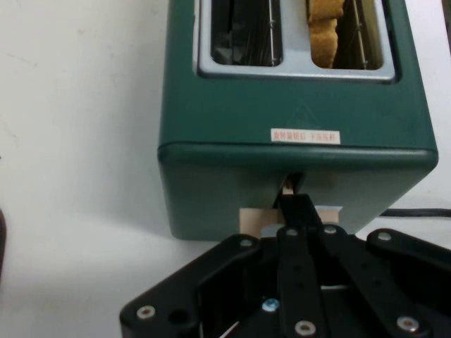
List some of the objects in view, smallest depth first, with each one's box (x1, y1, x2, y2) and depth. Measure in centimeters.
green toaster: [158, 0, 438, 240]; 18.5 cm
bread slice: [309, 19, 338, 68]; 20.8 cm

